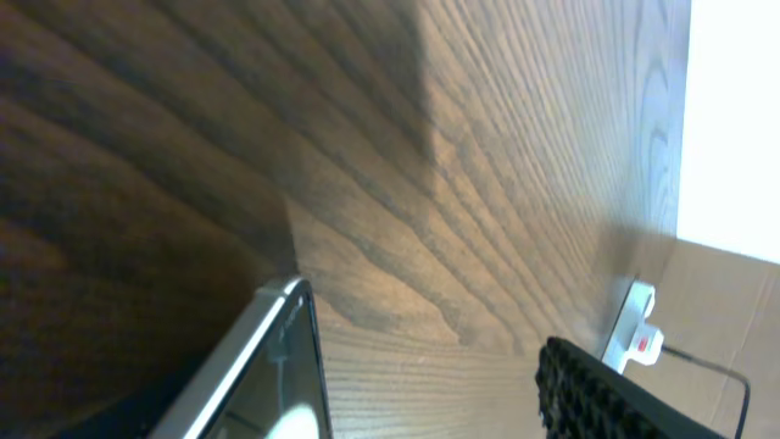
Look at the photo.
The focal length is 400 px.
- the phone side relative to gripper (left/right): left
